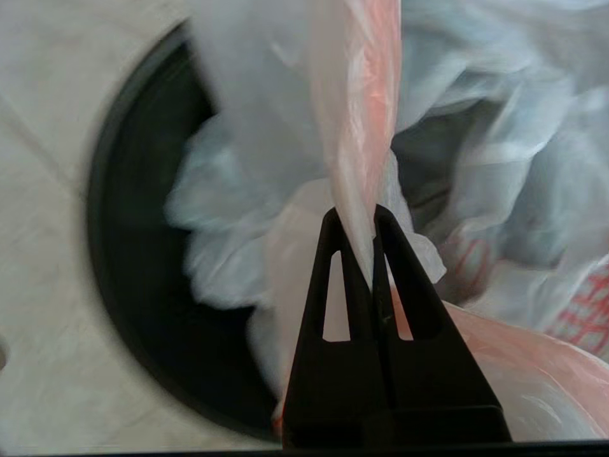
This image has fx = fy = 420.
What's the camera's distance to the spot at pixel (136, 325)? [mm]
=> Around 241 mm.
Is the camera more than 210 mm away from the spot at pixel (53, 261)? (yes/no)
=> yes
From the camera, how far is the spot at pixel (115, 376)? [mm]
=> I'd estimate 540 mm.
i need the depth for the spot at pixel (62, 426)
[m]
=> I'd estimate 0.556 m.
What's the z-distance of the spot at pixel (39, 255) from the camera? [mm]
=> 506 mm, roughly.
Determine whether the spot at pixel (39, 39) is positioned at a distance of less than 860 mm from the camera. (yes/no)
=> yes
